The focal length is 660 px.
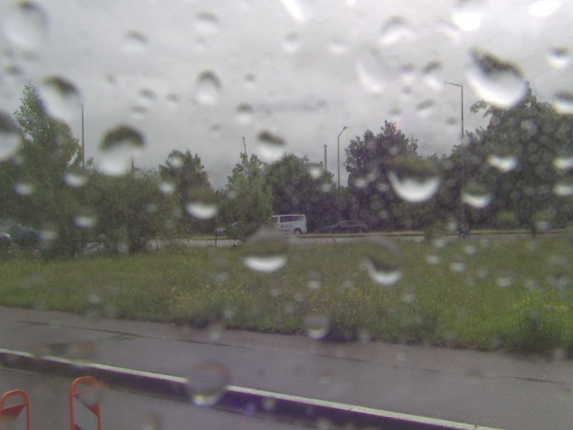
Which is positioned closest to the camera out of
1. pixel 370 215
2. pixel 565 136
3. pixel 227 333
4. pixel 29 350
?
pixel 29 350

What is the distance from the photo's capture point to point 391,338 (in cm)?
753

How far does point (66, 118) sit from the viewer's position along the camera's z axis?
2467 centimetres

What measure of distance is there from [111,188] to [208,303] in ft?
50.6

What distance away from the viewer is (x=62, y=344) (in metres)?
7.97

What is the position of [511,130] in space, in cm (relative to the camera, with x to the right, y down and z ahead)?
(1459, -524, 4212)

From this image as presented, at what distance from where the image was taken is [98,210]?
22.9 meters

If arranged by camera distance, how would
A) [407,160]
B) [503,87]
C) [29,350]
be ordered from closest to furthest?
[29,350]
[503,87]
[407,160]

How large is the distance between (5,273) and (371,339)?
38.0 ft

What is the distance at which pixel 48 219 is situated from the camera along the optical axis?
23053mm

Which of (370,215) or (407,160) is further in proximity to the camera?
(370,215)

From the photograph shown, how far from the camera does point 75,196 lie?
2416 cm

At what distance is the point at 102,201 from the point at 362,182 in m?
47.5

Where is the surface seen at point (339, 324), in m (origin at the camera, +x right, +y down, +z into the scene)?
(0.63, 1.24, 7.73)

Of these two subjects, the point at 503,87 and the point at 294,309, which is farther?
the point at 503,87

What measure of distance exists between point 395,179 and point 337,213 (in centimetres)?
837

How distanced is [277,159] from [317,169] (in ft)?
14.3

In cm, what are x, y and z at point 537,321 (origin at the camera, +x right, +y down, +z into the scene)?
(263, 107, 679)

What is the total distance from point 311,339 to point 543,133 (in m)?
37.3

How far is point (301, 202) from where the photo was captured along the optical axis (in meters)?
72.5

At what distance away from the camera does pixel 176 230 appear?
2392 cm

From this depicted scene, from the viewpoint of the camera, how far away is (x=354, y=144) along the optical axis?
6779 cm

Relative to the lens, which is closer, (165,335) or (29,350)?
(29,350)
